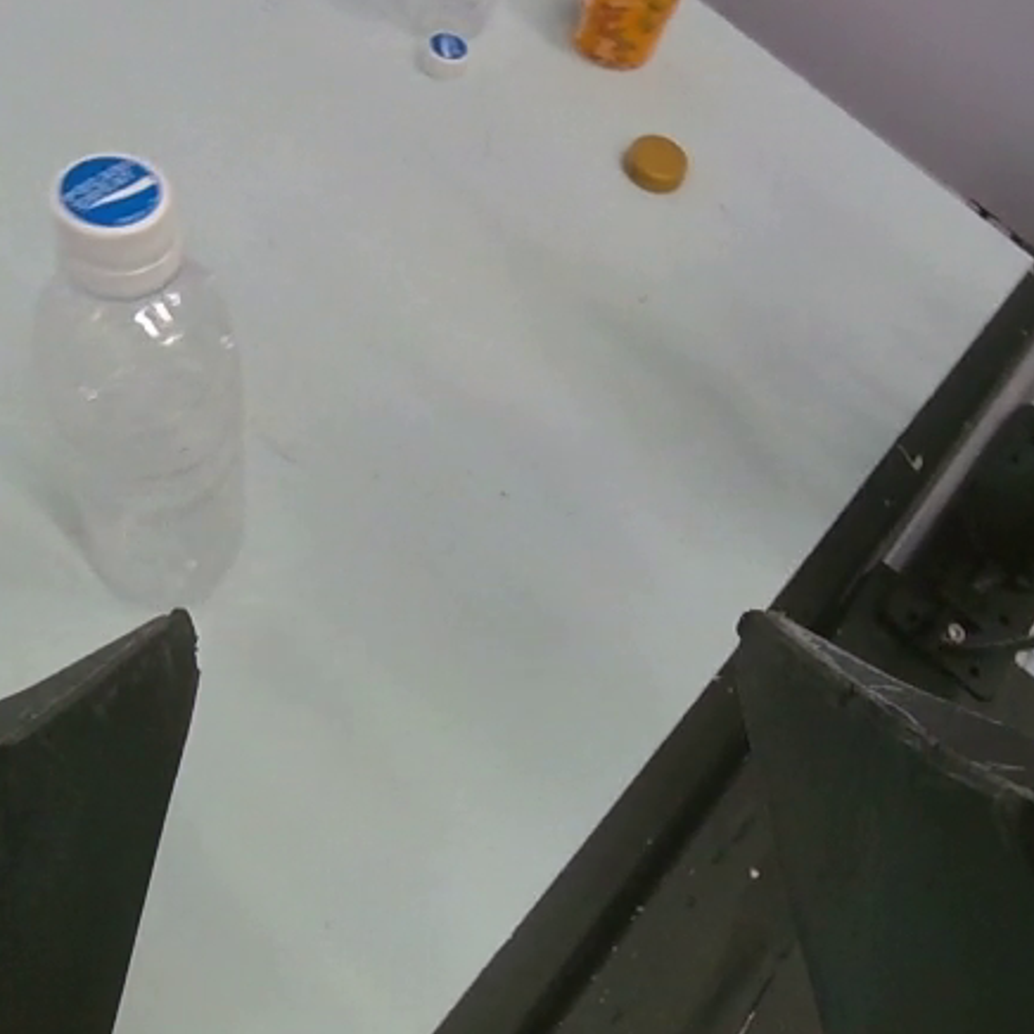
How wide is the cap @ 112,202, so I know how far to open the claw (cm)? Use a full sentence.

A gripper closing on the cap @ 112,202 needs an opening of about 2.9 centimetres.

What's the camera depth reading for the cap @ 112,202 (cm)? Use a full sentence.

From where the picture was taken, the cap @ 112,202 is about 23.1 centimetres away.

